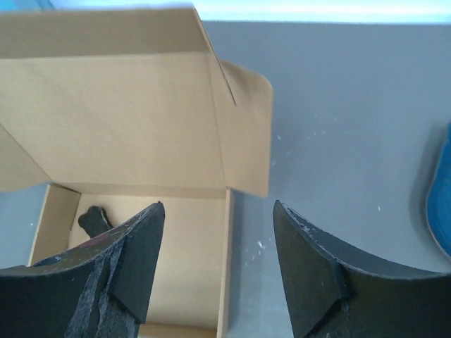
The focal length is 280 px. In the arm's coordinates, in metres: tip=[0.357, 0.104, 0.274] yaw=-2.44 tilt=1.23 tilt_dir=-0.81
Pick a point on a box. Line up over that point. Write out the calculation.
Box: at (146, 66)
Spot straight below the gripper: (247, 247)
Error right in the image ≈ -0.061 m
Error up in the image ≈ 0.117 m
Image right, in the arm's axes = (cos(yaw), sin(yaw)) = (cos(-2.44), sin(-2.44)) = (-0.764, -0.645)
Image up, in the arm's axes = (-sin(yaw), cos(yaw)) = (0.645, -0.764)
Move = error right × image right + error up × image up = -0.061 × (-0.764, -0.645) + 0.117 × (0.645, -0.764) = (0.122, -0.050) m
Target = tip + move = (0.357, 0.104) + (0.122, -0.050) = (0.479, 0.054) m
Distance to move = √(0.122² + (-0.050)²) = 0.132 m
Lined up already (within 0.02 m)? 0.132 ≥ 0.02, so no
